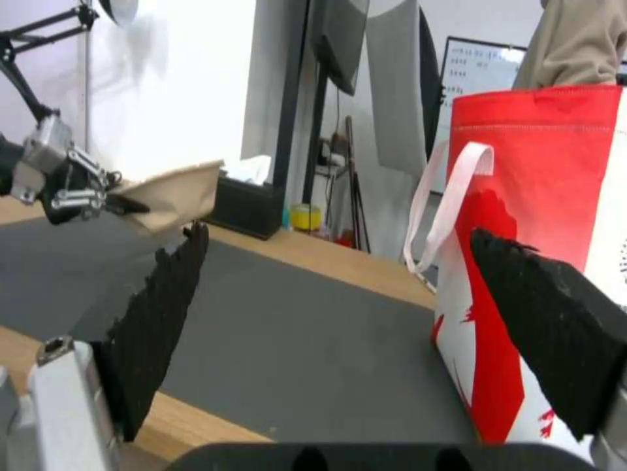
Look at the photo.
| the surface at column 403, row 104 range from camera | 171.5 centimeters |
| proximity winner the surface at column 428, row 116 vs the surface at column 404, row 366 | the surface at column 404, row 366 |
| the surface at column 305, row 261 vs the surface at column 589, row 414 depth delta | 63.6 centimeters |
| the surface at column 360, row 371 z-depth | 42.3 centimeters |
| the surface at column 207, row 21 camera depth | 87.2 centimeters |
| distance between the surface at column 404, row 366 and the surface at column 403, row 104 | 148.0 centimeters |
